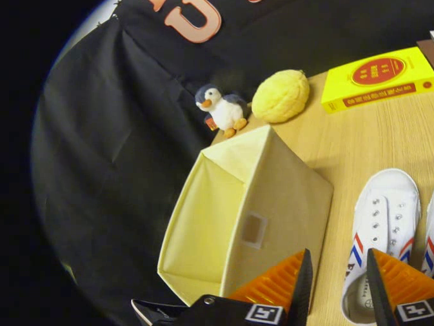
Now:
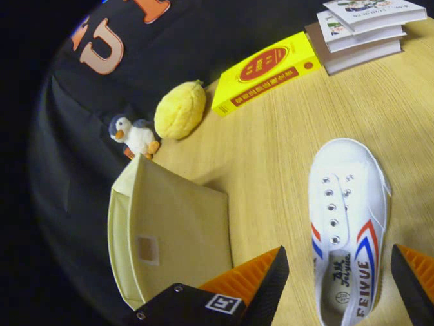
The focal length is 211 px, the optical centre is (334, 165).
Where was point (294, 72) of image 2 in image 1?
[412, 88]
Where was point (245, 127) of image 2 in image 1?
[356, 129]
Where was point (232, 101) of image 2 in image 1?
[344, 100]
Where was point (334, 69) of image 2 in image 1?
out of view
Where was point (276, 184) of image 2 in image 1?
hidden
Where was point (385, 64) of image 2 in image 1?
out of view
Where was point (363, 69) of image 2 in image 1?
out of view
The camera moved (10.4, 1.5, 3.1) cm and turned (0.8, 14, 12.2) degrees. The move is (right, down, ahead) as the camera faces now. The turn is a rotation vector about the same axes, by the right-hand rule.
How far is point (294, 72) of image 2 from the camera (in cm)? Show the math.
Same point in image 1: (412, 88)
Lens distortion: too large to triangulate
Depth ≈ 38.1 cm
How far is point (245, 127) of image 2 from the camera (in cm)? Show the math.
Same point in image 1: (356, 129)
Lens distortion: too large to triangulate
Depth ≈ 37.7 cm
